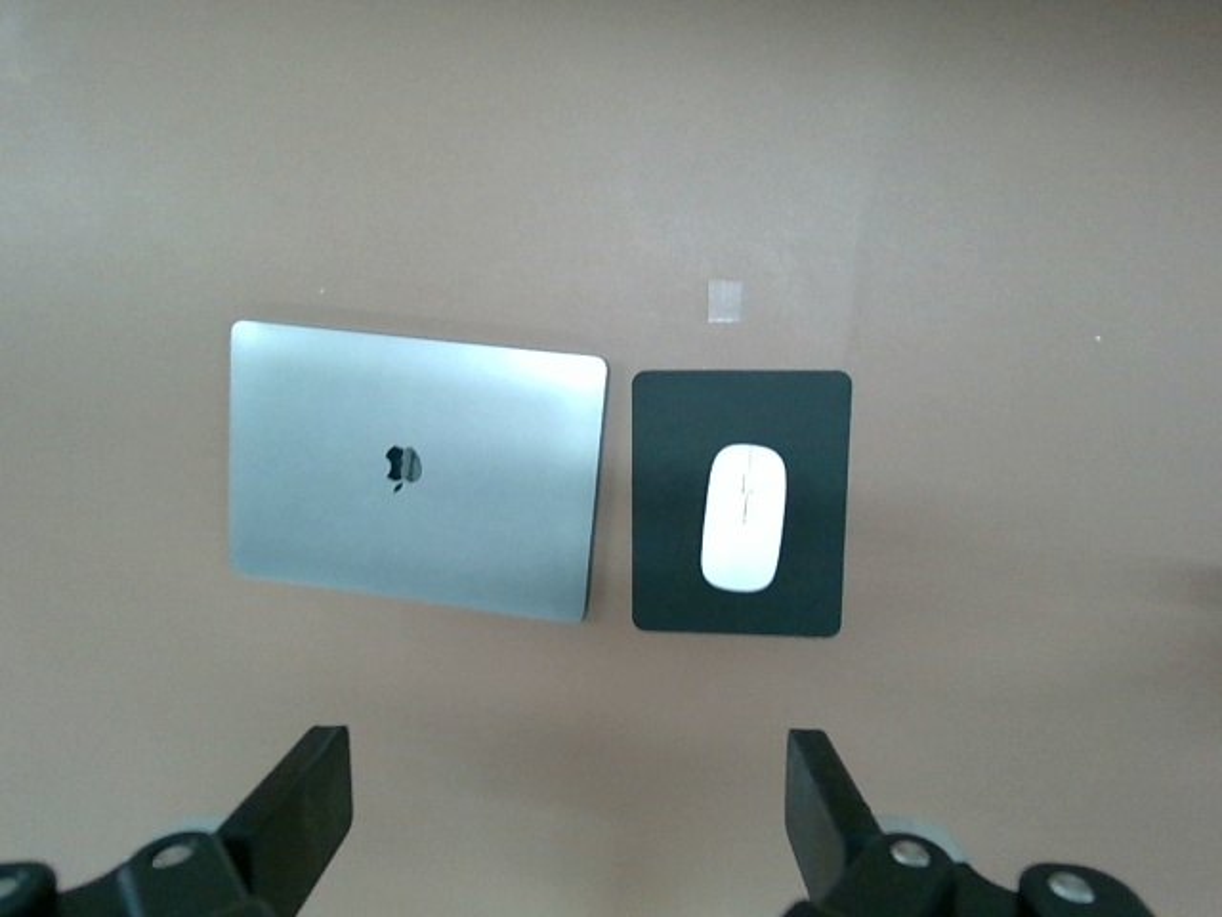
Which measures more along its longest side: the white mouse located at column 745, row 507 or the silver laptop located at column 405, row 467?
the silver laptop
The silver laptop located at column 405, row 467: how wide?
20.8cm
How wide do my fingers need to spread to hold the white mouse located at column 745, row 507?
5.8cm
